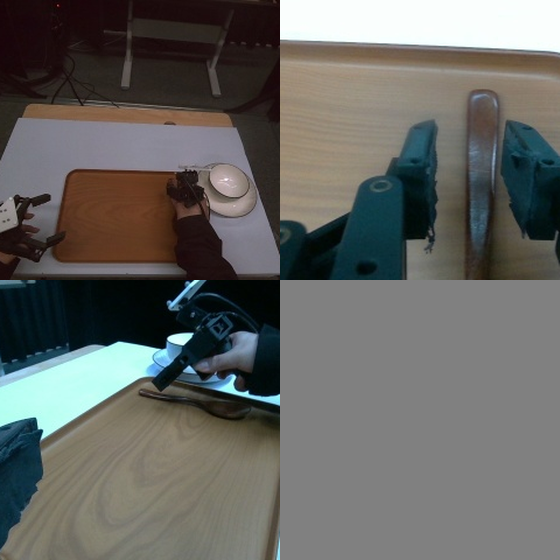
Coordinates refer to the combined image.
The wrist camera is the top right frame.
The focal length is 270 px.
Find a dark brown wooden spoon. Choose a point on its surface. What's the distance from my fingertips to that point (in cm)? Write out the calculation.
Where the fingertips would meet: pixel (464, 152), depth ≈ 11.2 cm
Dark brown wooden spoon: pixel (481, 187), depth ≈ 12.5 cm
Forward = object depth - fingertip depth = 12.5 - 11.2 = 1.3 cm
Right of the fingertips ≈ 0.9 cm
Down from the fingertips ≈ 1.8 cm
Distance = sqrt(forward^2 + right^2 + down^2) = sqrt(1.3^2 + 0.9^2 + 1.8^2) = 2.4 cm
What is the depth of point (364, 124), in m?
0.15
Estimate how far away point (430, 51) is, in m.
0.15
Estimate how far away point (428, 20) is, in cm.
17.2
